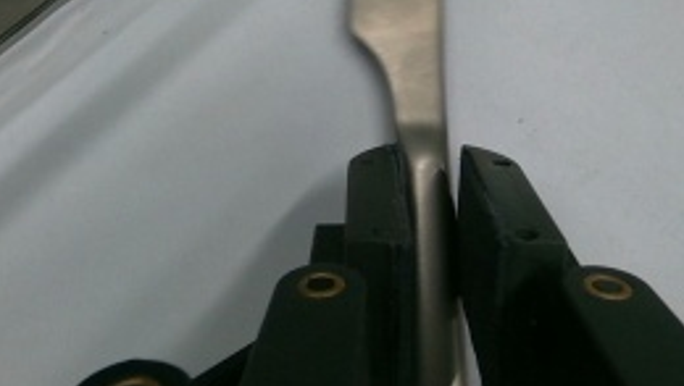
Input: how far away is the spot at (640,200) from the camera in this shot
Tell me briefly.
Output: I'd estimate 11.3 centimeters.
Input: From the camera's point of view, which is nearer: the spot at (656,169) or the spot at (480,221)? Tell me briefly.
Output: It's the spot at (480,221).
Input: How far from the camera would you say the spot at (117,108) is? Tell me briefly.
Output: Maybe 12.1 centimeters.
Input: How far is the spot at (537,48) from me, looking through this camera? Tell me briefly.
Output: Estimated at 12.6 centimeters.
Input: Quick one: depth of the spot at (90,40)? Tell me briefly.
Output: 12.7 centimeters.
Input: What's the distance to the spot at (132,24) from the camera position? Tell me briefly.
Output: It's 12.9 centimeters away.
